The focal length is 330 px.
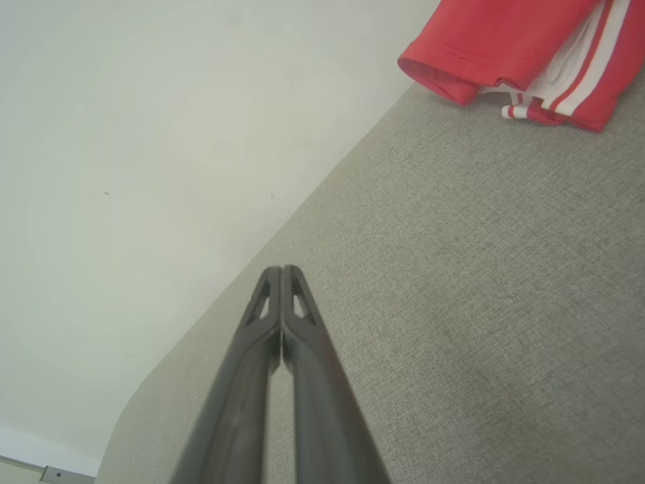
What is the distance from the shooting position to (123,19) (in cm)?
47.4

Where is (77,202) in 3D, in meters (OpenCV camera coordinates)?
(-0.459, -0.075, 0.583)

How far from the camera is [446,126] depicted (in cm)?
30.7

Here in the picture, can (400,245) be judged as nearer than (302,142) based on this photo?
Yes

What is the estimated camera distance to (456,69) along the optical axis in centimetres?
25.4

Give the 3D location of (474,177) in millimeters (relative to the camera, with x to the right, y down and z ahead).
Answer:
(105, -45, 243)

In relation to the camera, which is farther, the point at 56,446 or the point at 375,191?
the point at 56,446

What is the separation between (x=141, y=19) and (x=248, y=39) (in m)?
0.158

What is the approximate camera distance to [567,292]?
160mm

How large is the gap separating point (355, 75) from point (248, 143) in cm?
20.4

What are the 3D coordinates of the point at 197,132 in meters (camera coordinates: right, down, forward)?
(-0.212, -0.187, 0.559)

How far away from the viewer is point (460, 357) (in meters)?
0.177

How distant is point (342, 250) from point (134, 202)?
476 mm

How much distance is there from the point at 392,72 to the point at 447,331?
0.491m

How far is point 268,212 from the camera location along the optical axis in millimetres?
642

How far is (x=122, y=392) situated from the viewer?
0.824 meters

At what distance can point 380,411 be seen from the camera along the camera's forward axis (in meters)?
0.190

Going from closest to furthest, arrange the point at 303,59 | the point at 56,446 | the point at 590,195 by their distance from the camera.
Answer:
the point at 590,195, the point at 303,59, the point at 56,446

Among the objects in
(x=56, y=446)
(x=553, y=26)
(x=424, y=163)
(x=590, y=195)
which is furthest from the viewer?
(x=56, y=446)

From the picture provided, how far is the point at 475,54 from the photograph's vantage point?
0.248m

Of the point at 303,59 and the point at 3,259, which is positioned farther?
the point at 3,259

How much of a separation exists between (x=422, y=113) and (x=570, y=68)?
162mm

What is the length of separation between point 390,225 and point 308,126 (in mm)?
361
